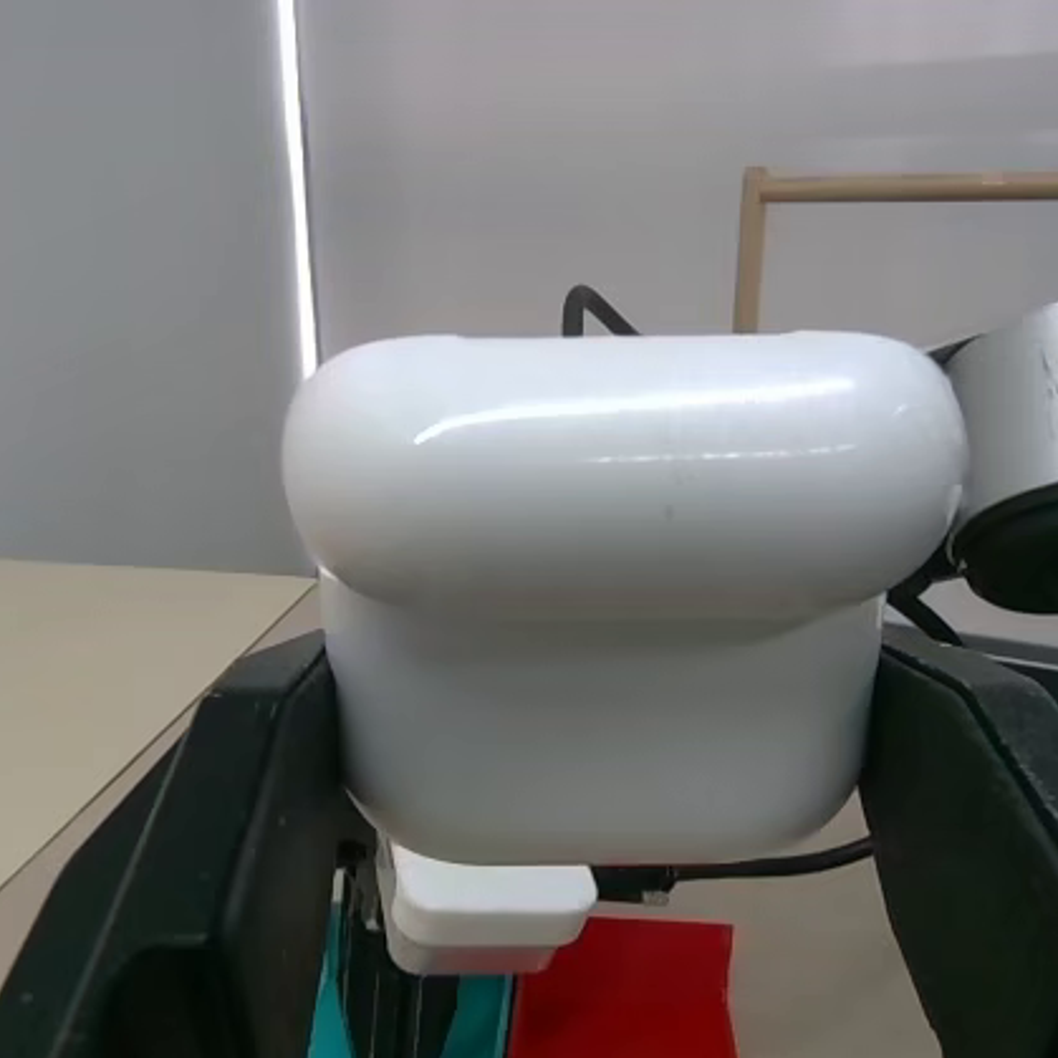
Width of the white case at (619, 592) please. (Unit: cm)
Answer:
4.6
